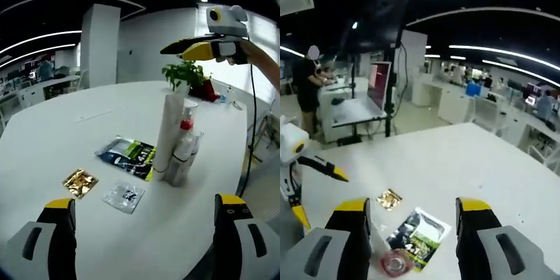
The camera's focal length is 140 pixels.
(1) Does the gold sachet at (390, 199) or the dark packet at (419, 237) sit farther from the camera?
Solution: the gold sachet
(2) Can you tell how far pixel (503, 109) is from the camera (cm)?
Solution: 204.1 cm
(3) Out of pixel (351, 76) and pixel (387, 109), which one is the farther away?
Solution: pixel (351, 76)
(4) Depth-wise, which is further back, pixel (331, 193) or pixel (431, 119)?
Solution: pixel (431, 119)
